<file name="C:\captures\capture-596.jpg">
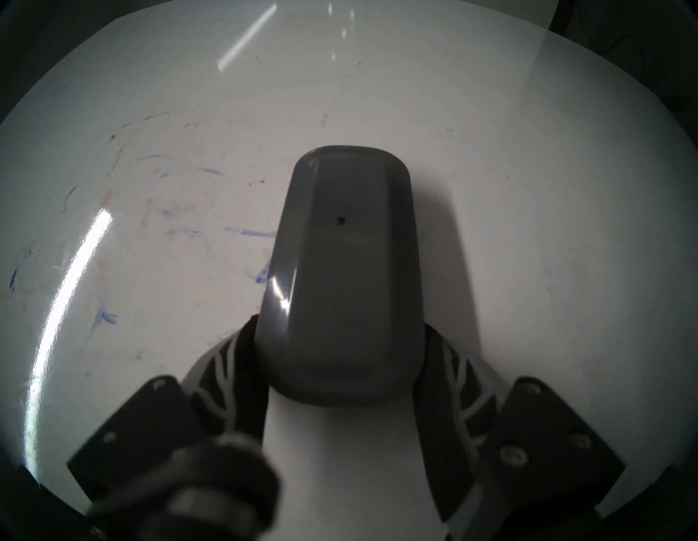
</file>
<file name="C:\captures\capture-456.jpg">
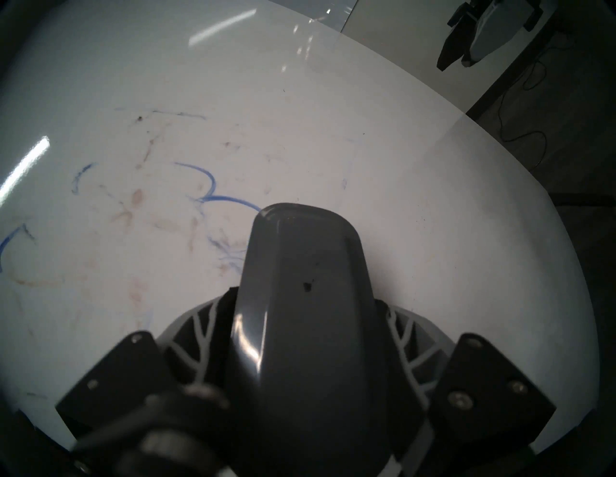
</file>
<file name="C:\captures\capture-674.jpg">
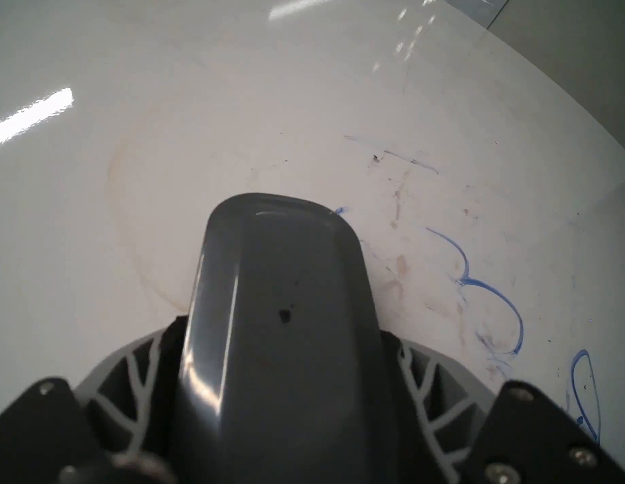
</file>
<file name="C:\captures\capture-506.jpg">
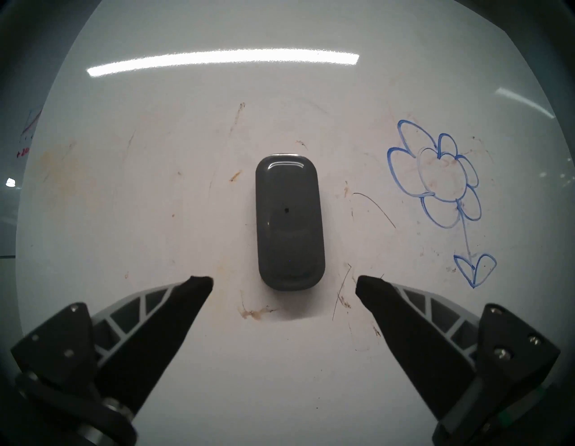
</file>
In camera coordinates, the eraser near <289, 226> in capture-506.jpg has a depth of 19.5 centimeters.
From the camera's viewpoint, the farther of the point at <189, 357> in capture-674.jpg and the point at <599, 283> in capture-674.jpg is the point at <599, 283> in capture-674.jpg.
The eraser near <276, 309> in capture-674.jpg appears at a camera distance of 9.2 centimeters.
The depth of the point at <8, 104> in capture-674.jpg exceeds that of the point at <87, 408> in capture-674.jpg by 6.8 centimeters.
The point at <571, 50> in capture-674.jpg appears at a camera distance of 137.6 centimeters.
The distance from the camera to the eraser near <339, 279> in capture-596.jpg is 9.7 centimeters.
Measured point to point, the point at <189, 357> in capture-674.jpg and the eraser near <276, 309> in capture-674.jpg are 2.7 centimeters apart.
